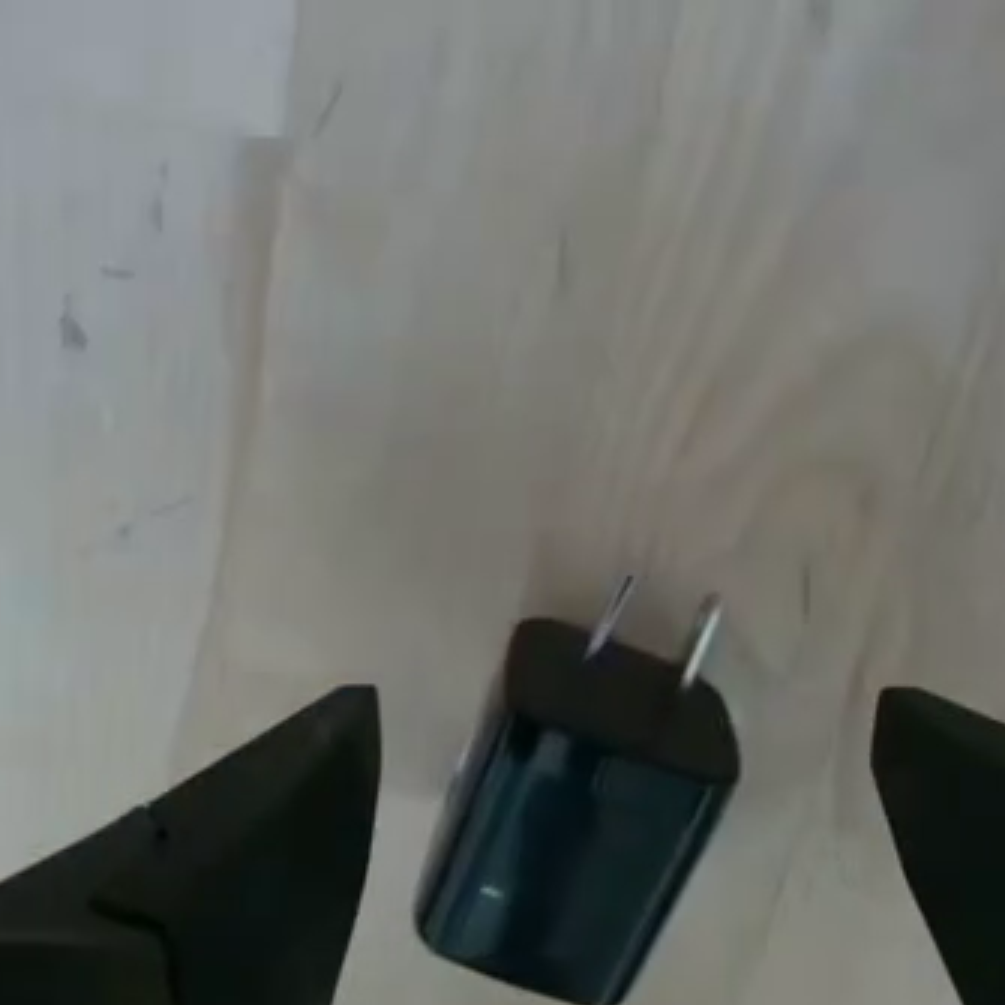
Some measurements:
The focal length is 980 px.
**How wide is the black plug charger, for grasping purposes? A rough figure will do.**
3 cm

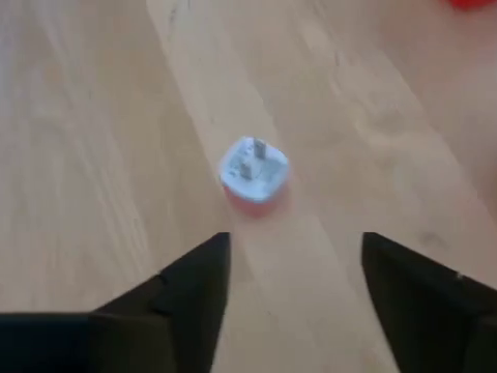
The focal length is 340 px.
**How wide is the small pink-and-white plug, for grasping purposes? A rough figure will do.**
3 cm

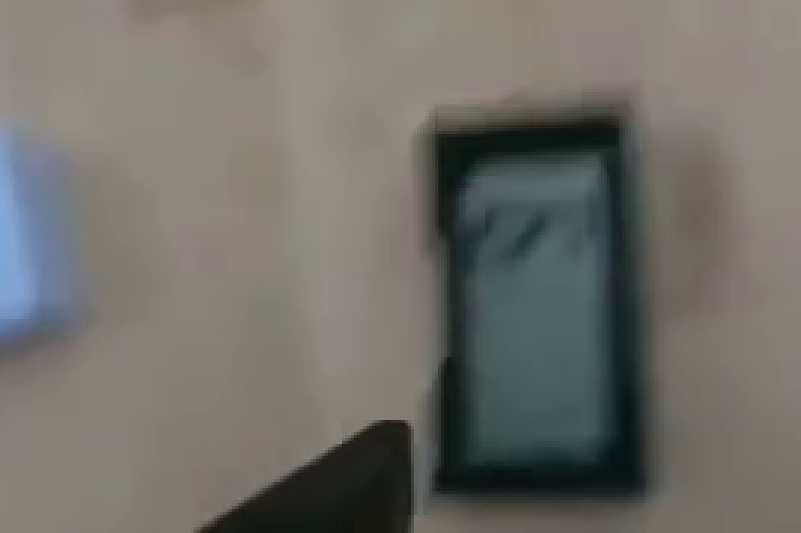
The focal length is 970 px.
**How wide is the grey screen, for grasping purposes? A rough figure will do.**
3 cm

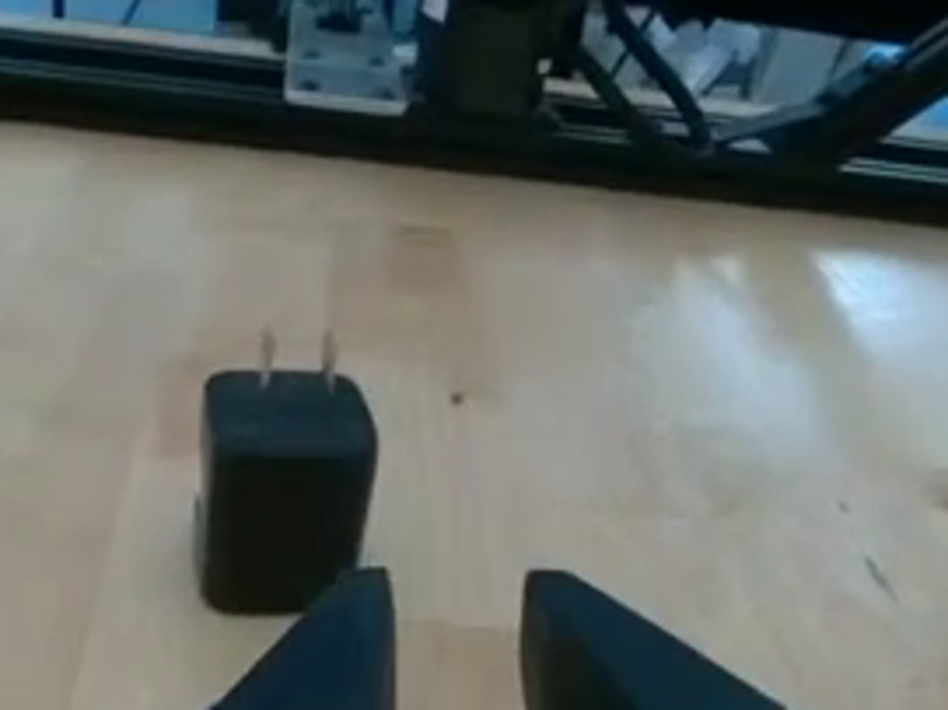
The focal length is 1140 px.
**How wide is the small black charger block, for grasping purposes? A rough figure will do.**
3 cm

